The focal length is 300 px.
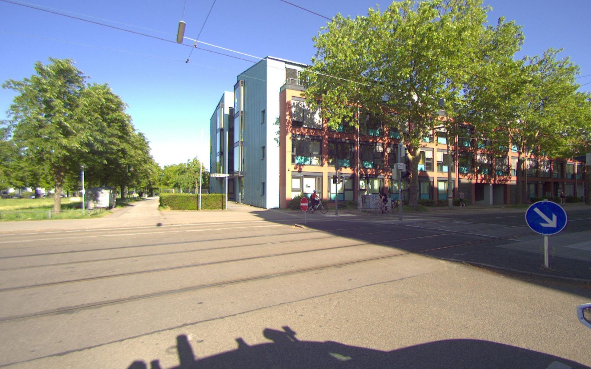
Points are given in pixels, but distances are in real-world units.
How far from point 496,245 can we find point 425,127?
80.7 feet

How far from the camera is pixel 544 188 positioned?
47.5 meters

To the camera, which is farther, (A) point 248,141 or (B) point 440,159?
(B) point 440,159

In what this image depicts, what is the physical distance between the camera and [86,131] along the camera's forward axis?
682 inches

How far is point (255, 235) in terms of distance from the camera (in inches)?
382

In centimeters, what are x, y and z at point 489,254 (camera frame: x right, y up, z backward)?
(422, -143, -667)

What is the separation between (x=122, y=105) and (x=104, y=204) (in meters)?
6.68

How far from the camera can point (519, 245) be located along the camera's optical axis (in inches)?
309

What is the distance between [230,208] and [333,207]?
29.3 feet

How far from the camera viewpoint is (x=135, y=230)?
11977mm

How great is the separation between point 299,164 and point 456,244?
65.0ft

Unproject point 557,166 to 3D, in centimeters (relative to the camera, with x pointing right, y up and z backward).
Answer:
(4199, 309, -4893)

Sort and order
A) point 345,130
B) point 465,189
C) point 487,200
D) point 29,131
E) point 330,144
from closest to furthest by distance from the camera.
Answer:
point 29,131 → point 345,130 → point 330,144 → point 465,189 → point 487,200

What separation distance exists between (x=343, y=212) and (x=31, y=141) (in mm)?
19369

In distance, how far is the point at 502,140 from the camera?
34.4 metres

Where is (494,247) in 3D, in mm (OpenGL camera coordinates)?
(4903, -1464, -7552)

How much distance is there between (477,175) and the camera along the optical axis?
38.9 m

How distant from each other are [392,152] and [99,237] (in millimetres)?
28709

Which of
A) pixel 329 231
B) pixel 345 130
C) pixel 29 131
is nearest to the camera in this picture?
pixel 329 231

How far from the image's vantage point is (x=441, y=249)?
7.24m

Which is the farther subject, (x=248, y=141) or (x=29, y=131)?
(x=248, y=141)

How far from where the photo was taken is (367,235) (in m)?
9.48

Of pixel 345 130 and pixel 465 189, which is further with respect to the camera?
pixel 465 189
